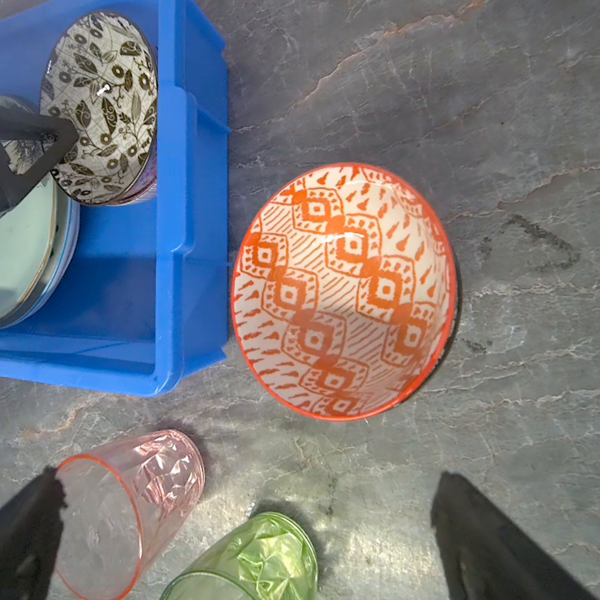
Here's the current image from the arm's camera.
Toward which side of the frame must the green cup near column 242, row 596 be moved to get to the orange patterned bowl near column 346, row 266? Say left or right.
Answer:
right
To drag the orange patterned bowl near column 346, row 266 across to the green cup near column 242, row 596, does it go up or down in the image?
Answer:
down
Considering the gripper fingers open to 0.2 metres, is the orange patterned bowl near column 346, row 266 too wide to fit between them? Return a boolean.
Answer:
false
